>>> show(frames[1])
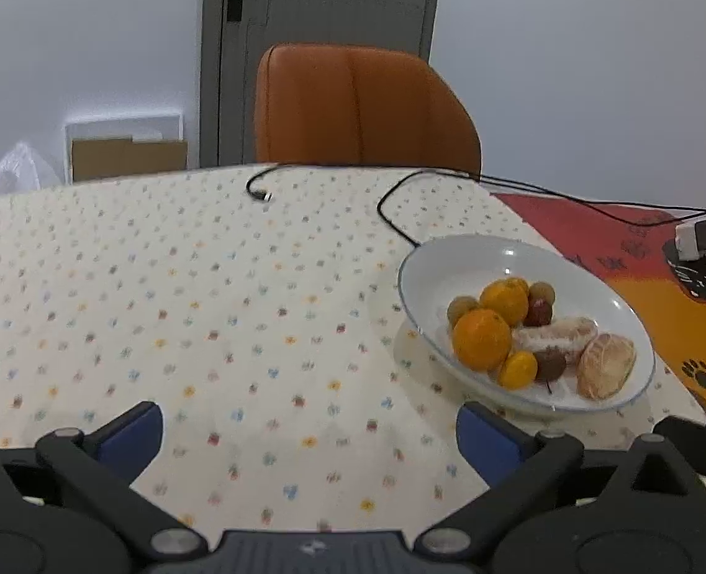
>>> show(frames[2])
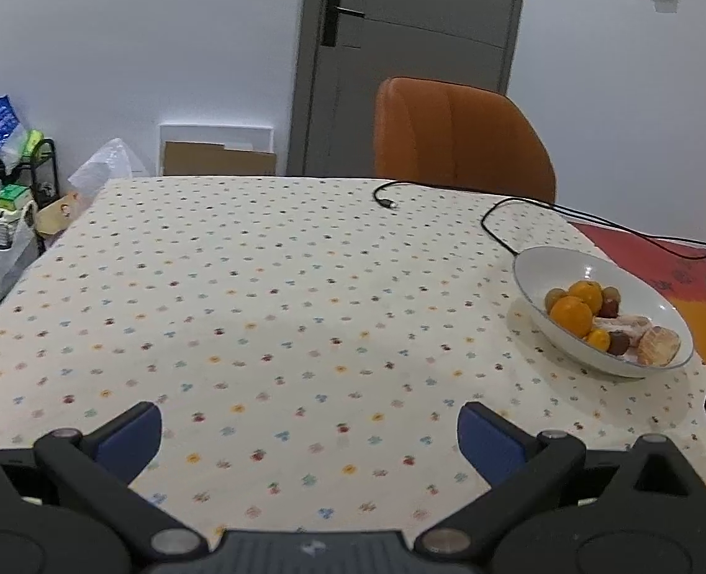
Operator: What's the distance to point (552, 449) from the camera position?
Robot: 9 cm
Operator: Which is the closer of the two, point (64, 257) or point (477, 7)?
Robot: point (64, 257)
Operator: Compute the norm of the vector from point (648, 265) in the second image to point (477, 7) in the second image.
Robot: 149 cm
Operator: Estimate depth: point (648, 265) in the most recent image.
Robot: 63 cm
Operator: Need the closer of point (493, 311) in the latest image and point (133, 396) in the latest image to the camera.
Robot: point (133, 396) in the latest image
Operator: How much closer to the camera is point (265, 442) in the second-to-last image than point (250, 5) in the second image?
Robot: 125 cm
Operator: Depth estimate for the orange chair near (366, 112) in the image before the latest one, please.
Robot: 78 cm
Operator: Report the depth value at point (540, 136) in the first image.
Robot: 120 cm
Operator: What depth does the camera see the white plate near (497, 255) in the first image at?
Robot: 40 cm
